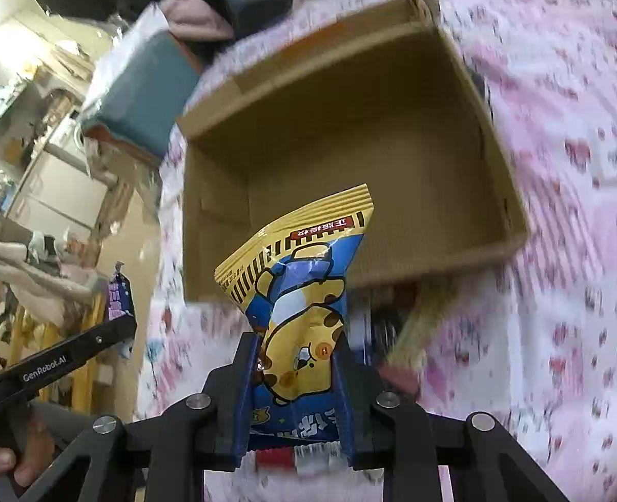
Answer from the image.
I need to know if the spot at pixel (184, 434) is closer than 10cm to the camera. Yes.
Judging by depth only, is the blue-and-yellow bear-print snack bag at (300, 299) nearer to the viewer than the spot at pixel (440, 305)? Yes.
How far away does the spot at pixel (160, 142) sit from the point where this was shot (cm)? 62.4cm.
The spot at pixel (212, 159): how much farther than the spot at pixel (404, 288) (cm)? 7.7cm.
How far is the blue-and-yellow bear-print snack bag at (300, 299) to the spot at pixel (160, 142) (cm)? 66.2cm.
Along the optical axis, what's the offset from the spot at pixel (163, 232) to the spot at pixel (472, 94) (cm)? -37.7cm.
